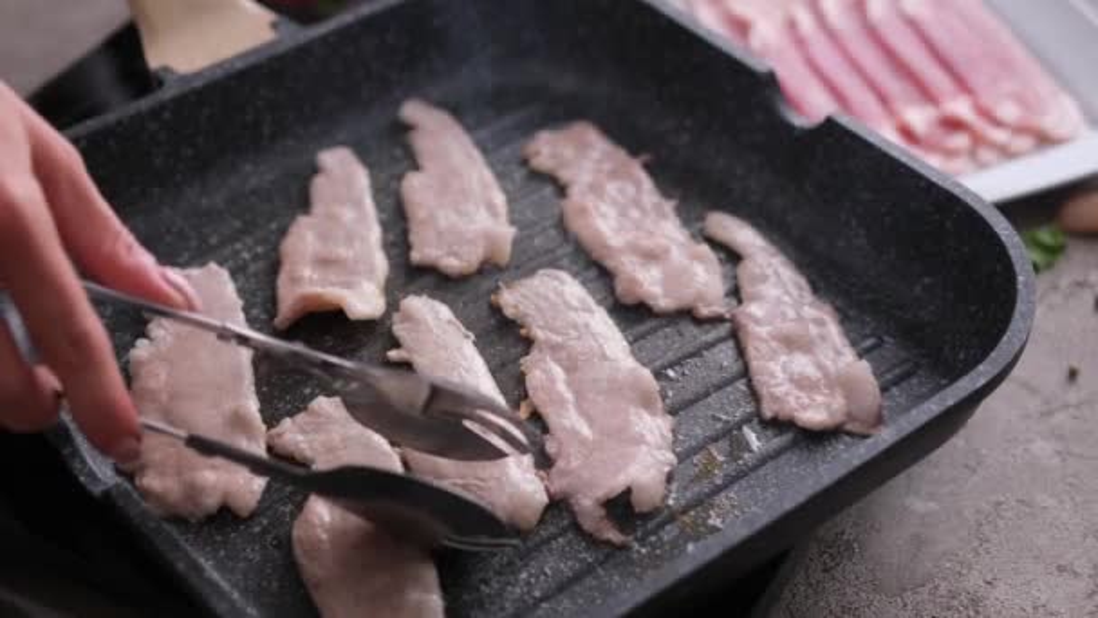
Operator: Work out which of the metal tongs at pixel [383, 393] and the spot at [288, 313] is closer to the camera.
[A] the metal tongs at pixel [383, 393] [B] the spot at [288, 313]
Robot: A
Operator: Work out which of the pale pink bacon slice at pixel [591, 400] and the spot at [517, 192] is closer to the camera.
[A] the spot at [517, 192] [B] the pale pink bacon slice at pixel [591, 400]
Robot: B
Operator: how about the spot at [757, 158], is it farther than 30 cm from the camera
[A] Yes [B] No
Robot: A
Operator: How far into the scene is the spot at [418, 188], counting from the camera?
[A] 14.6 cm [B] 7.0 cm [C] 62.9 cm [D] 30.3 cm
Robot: C
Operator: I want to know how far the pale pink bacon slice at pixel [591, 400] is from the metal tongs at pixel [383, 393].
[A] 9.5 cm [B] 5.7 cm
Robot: A
